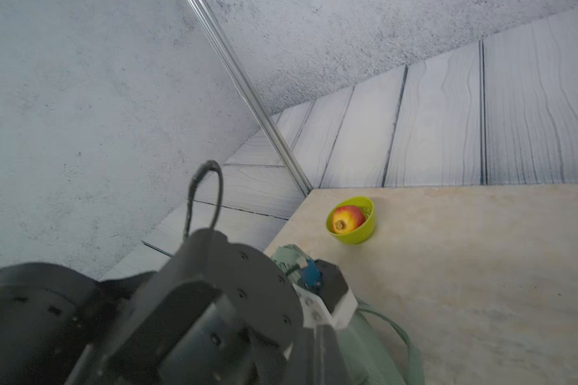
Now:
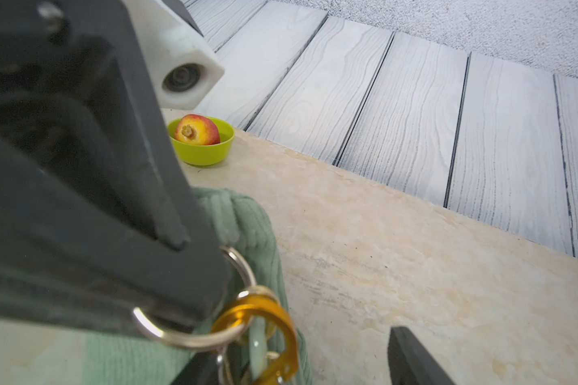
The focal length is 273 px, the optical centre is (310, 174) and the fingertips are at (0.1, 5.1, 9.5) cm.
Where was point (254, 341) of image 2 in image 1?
out of view
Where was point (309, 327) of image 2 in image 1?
out of view
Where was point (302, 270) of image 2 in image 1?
[476, 328]
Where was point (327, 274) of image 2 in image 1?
[506, 329]
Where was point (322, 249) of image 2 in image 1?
[493, 299]
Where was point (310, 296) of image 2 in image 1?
[492, 357]
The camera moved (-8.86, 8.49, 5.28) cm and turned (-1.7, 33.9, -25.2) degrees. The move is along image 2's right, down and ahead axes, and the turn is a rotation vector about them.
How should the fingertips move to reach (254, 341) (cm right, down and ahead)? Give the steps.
Same point in image 1: out of view, so can't triangulate
Depth by eye ≈ 8.0 cm
Right of the camera ≈ -1.6 cm
Down from the camera ≈ 4.6 cm
From the fingertips = (right, down, depth) - fingertips = (-1.6, 4.6, 8.0) - (0.1, 5.1, 9.5) = (-1.7, -0.5, -1.5) cm
Would closing now pinch that exact spot? maybe
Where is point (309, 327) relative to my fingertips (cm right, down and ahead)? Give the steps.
Same point in image 1: out of view, so can't triangulate
Depth by eye ≈ 27.3 cm
Right of the camera ≈ -0.1 cm
Down from the camera ≈ 14.2 cm
From the fingertips = (right, down, depth) - fingertips = (-0.1, 14.2, 27.3) - (0.1, 5.1, 9.5) = (-0.2, 9.1, 17.8) cm
Would closing now pinch that exact spot? no
